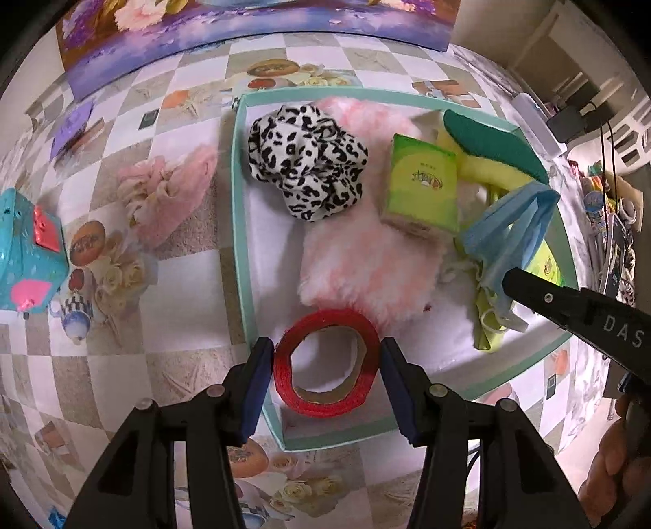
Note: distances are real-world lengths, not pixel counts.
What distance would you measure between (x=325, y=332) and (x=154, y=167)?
0.158m

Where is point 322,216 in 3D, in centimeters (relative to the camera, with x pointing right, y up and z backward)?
(-0.1, 3.6, -13.9)

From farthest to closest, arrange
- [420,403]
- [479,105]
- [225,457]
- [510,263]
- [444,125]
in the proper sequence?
1. [479,105]
2. [444,125]
3. [510,263]
4. [420,403]
5. [225,457]

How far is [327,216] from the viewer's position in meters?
0.140

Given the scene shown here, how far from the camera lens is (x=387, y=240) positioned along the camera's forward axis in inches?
5.16

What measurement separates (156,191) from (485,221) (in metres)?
0.199

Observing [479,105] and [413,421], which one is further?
[479,105]

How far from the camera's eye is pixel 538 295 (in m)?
0.098

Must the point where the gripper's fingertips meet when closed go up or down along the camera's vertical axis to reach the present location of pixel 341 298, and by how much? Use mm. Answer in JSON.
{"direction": "up", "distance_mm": 26}

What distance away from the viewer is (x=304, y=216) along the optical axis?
133 millimetres

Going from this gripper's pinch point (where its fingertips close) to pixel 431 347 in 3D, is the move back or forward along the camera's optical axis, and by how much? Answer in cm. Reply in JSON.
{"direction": "forward", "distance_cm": 2.2}

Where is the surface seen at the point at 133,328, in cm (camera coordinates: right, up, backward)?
(-13.1, -3.3, -13.3)

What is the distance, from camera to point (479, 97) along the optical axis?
0.216 m

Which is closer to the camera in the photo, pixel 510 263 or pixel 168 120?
pixel 510 263

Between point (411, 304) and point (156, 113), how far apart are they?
274mm

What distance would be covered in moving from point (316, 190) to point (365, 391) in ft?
0.336

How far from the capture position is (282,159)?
11.6 centimetres

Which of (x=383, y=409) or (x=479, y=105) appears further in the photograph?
(x=479, y=105)

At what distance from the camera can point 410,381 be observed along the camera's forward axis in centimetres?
8.2

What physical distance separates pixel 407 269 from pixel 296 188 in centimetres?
7.1

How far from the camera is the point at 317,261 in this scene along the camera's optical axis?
125mm

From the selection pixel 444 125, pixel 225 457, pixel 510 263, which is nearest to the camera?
pixel 225 457

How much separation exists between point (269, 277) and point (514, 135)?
24.9 centimetres

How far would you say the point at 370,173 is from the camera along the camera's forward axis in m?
0.148

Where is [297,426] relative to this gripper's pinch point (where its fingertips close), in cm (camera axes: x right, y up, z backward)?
(-1.6, -5.4, -0.1)

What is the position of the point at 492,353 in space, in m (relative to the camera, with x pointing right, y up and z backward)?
(0.132, -0.058, -0.158)

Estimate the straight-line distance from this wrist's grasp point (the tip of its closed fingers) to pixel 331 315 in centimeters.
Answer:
2.3
